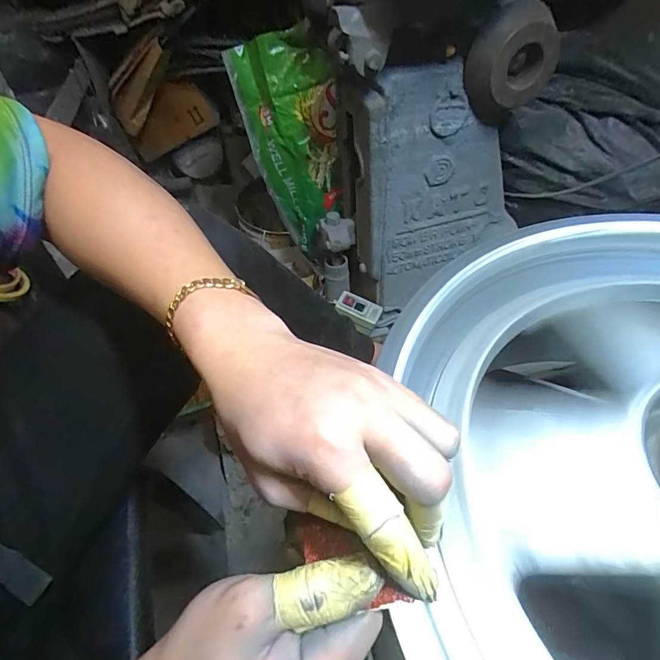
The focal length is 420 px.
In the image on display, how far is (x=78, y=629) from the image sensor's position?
0.374 meters

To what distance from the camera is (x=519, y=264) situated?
365mm

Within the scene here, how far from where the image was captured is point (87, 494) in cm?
39.5

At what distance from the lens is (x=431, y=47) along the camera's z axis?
598 millimetres

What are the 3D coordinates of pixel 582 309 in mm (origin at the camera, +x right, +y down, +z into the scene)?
(214, -17, 354)

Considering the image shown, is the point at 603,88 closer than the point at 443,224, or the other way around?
the point at 443,224

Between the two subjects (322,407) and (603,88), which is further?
(603,88)

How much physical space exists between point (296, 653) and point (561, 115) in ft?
2.717

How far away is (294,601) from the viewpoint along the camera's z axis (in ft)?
0.600

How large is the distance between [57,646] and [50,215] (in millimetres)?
364

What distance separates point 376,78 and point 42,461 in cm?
56.7

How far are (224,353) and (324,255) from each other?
23.36 inches

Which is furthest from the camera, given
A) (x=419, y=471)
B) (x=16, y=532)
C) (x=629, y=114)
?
(x=629, y=114)

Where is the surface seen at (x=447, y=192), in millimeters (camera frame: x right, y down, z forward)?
(185, -218, 662)

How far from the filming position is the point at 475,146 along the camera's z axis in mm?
621

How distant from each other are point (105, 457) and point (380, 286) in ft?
1.661

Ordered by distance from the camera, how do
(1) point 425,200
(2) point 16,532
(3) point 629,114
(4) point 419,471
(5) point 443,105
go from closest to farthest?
1. (4) point 419,471
2. (2) point 16,532
3. (5) point 443,105
4. (1) point 425,200
5. (3) point 629,114

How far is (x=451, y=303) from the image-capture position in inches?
13.17

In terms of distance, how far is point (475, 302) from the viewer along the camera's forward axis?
14.09 inches

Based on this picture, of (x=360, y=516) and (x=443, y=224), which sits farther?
(x=443, y=224)

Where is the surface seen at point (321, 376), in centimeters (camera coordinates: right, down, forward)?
(-0.4, 2.1, 18.8)

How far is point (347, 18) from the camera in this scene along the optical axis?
0.488 m

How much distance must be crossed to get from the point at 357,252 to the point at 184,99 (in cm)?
61.5
